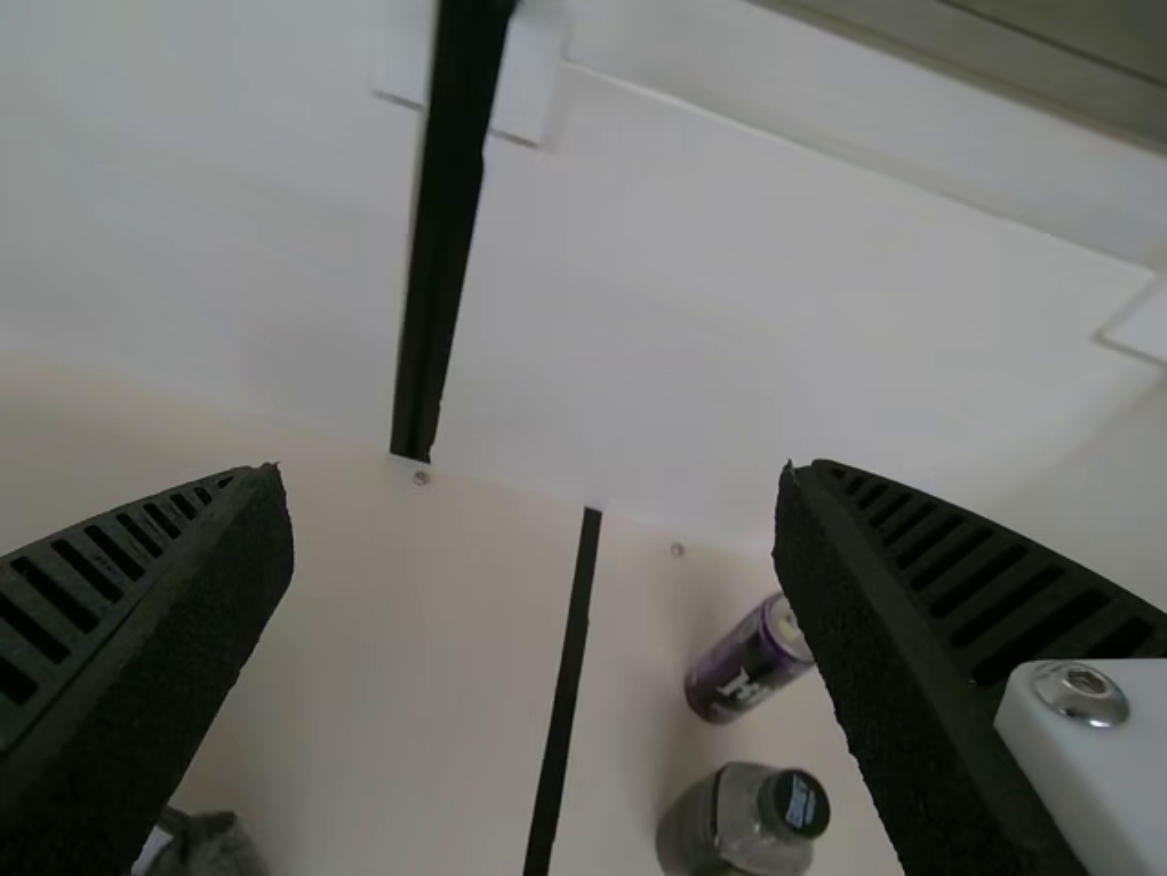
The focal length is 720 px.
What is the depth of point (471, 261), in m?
0.502
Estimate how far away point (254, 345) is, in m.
0.596
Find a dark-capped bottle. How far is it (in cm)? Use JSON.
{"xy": [741, 822], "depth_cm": 43.9}
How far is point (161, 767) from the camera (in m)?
0.078
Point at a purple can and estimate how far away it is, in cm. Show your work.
Position in the image: (744, 661)
Edges: (726, 634), (766, 695)
Span in the image = √((766 - 726)² + (695 - 634)²) = 73 px
Physical span ≈ 5.3 cm
Depth = focal length · physical span / span in the image = 720 · 5.3 / 73 = 52.3 cm
